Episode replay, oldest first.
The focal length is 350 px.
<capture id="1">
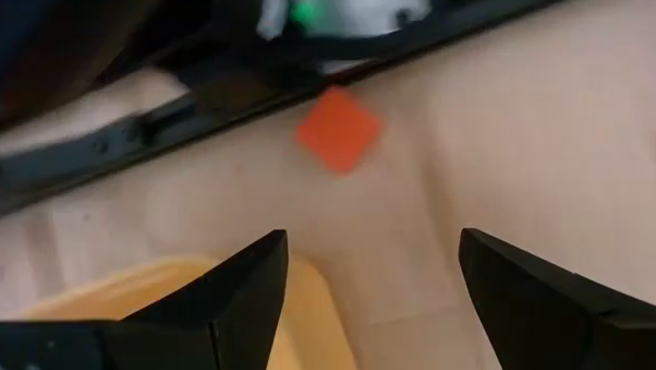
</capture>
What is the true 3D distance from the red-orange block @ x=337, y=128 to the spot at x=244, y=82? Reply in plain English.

Measured point to point, the red-orange block @ x=337, y=128 and the spot at x=244, y=82 are 5.8 cm apart.

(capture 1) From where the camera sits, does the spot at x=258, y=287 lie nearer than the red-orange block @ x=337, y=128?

Yes.

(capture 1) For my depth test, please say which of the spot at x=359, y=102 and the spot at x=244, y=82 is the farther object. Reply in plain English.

Between the spot at x=359, y=102 and the spot at x=244, y=82, the object deeper in the scene is the spot at x=359, y=102.

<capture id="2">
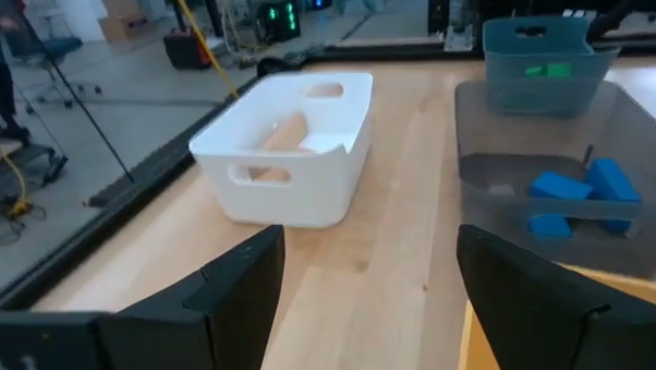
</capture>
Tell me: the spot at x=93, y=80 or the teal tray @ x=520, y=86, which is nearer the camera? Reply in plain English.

Between the spot at x=93, y=80 and the teal tray @ x=520, y=86, the one that comes first in depth is the teal tray @ x=520, y=86.

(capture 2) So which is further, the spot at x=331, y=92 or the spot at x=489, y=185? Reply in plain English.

Of the pair the spot at x=331, y=92 and the spot at x=489, y=185, the one farther out is the spot at x=331, y=92.

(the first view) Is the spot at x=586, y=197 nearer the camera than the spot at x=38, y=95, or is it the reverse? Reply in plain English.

Of the two, the spot at x=586, y=197 and the spot at x=38, y=95, the one nearest the camera is the spot at x=38, y=95.

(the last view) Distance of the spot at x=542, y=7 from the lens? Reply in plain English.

From where the picture was taken, the spot at x=542, y=7 is about 87.3 cm away.

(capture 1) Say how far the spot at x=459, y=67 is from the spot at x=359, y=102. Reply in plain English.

The distance of the spot at x=459, y=67 from the spot at x=359, y=102 is about 5.0 cm.

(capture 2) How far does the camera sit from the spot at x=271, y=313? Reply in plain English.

The picture puts the spot at x=271, y=313 at a depth of 9.3 cm.

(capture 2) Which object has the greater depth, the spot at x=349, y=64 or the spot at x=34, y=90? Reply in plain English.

Of the pair the spot at x=349, y=64 and the spot at x=34, y=90, the one farther out is the spot at x=34, y=90.

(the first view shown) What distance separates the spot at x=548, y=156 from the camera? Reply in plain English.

Along the camera's viewing axis, the spot at x=548, y=156 is 15.3 cm out.

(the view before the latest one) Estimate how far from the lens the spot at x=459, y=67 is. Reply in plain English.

The distance from the camera to the spot at x=459, y=67 is 16.3 cm.

